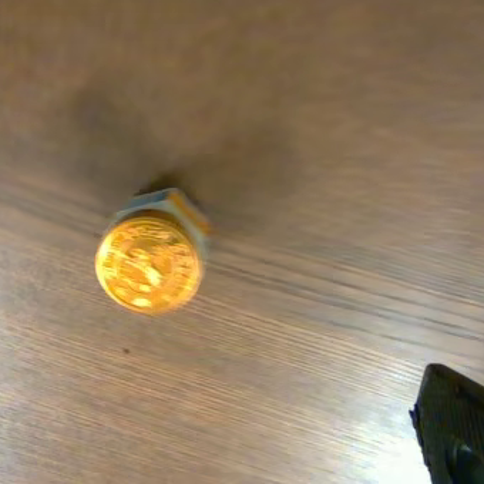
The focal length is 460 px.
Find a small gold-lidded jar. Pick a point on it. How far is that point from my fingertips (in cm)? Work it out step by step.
Where the fingertips would meet: at (193, 392), depth ≈ 9.5 cm
Small gold-lidded jar: at (150, 258), depth ≈ 17.3 cm
Forward = object depth - fingertip depth = 17.3 - 9.5 = 7.8 cm
Right of the fingertips ≈ -1.7 cm
Down from the fingertips ≈ -2.3 cm
Distance = √(forward² + right² + down²) = √(7.8² + (-1.7)² + (-2.3)²) = 8.3 cm
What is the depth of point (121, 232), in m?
0.17
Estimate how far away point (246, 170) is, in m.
0.21
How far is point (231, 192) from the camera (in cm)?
21.8
